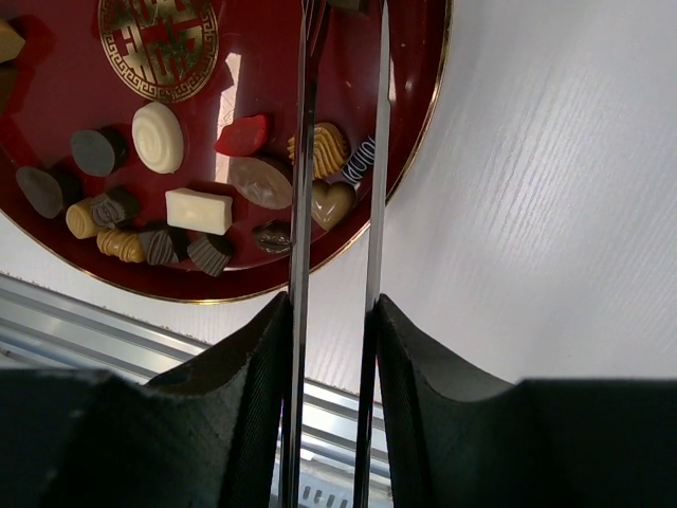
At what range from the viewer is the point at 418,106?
19.5cm

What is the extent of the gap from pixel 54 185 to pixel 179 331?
0.408ft

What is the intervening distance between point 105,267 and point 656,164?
314 mm

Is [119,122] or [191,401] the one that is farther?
[119,122]

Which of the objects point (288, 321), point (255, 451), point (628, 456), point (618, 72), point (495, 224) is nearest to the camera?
point (628, 456)

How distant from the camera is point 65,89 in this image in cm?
24.0

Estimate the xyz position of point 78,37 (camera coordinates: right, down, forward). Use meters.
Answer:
(-0.144, -0.119, 0.226)

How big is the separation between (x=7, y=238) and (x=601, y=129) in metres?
0.39

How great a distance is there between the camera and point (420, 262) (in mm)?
242

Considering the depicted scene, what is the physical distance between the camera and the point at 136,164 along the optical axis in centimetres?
24.9

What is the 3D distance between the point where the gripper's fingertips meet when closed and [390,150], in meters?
0.10

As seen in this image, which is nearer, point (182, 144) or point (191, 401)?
point (191, 401)

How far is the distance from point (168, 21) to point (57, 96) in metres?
0.09

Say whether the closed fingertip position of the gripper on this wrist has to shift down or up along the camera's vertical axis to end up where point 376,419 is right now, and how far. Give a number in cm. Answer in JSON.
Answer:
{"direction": "down", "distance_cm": 10.0}

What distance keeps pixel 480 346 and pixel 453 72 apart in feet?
0.52

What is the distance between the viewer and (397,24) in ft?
0.64

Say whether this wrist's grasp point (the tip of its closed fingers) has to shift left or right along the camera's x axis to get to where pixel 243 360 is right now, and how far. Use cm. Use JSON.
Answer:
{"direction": "left", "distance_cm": 1.7}

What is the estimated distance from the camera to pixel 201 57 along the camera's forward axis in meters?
0.22

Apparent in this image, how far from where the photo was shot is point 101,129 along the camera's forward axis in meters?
0.24

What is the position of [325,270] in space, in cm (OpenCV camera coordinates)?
(-0.9, 1.0, 25.7)

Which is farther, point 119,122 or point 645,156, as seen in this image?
point 119,122

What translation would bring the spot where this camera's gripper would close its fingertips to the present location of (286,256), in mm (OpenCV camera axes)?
(-30, -16, 100)

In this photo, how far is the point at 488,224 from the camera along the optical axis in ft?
0.74

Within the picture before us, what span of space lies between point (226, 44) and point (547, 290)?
0.22m

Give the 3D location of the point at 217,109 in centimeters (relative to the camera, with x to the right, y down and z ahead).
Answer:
(-6.7, -7.9, 22.6)

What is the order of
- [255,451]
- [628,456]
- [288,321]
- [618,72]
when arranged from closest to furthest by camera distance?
[628,456] → [255,451] → [288,321] → [618,72]

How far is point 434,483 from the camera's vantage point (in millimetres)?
63
